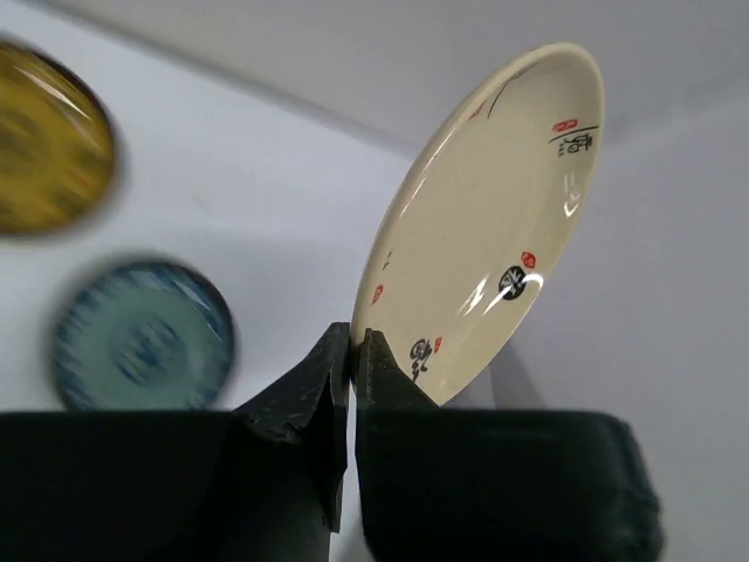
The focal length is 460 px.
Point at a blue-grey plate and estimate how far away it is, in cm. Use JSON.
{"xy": [144, 336], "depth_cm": 37.6}
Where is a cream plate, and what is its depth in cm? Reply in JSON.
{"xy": [480, 221], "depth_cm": 19.4}
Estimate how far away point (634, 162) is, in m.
0.687
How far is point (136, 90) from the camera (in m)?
0.411
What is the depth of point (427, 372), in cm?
21.2
